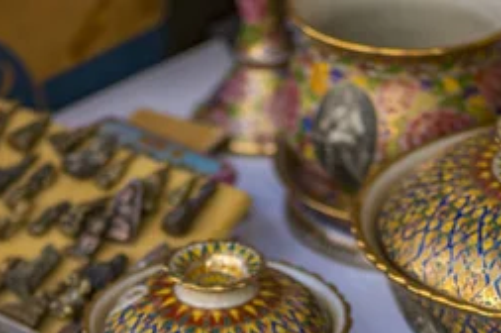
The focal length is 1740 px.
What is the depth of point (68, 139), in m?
1.825
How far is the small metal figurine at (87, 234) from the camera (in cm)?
170.6
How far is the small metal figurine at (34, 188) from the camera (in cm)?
178.4
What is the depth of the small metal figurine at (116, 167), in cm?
178.4
